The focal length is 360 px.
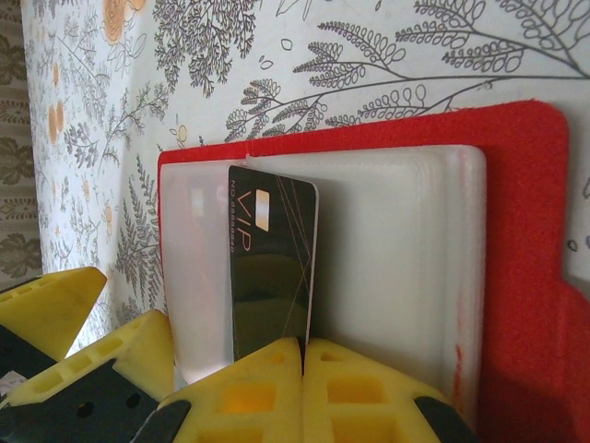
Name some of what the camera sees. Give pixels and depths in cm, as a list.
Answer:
- dark card (272, 268): 9.7 cm
- holder (516, 231): 6.3 cm

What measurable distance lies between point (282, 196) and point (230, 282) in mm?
47

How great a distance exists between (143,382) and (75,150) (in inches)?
9.54

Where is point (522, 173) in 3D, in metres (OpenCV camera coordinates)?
(0.039, -0.008, 0.062)

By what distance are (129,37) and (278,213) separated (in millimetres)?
168

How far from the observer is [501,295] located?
6.6 cm

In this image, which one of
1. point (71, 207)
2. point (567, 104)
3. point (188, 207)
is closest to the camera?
point (567, 104)

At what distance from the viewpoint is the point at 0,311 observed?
206mm

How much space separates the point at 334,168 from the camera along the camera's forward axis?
0.086m

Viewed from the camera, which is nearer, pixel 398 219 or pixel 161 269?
pixel 398 219

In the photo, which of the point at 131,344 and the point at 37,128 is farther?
the point at 37,128

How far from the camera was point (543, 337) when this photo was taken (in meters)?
0.062

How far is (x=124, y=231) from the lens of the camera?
0.226 metres

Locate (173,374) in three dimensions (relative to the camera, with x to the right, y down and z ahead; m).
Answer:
(-0.056, 0.069, 0.162)

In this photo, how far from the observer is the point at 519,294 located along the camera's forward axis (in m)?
0.064

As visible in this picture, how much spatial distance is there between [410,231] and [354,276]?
1.9cm

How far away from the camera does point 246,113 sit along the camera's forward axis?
123 millimetres

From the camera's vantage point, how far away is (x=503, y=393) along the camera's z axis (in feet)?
0.220
